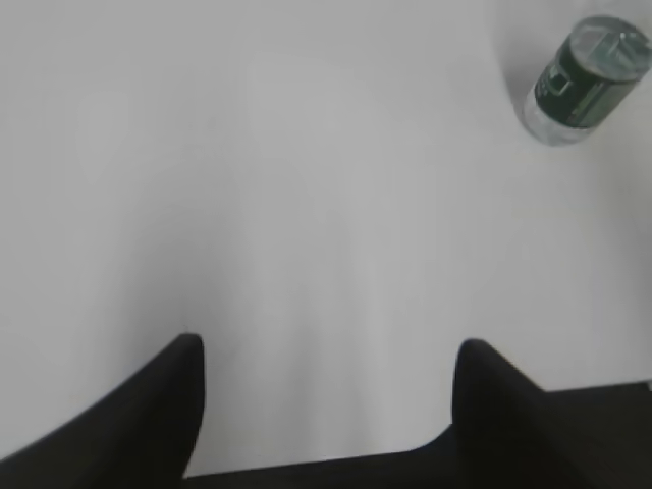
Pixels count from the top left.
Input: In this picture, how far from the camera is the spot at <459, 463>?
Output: Depth: 28.9 cm.
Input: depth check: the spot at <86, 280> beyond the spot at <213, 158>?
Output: no
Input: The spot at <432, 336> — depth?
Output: Maybe 32.2 cm.
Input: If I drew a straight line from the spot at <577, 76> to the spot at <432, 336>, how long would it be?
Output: Straight line: 20.6 cm.
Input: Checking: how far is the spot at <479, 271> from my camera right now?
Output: Roughly 34.5 cm.
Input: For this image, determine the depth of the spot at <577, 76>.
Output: Roughly 35.0 cm from the viewpoint.
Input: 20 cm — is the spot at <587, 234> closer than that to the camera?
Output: no
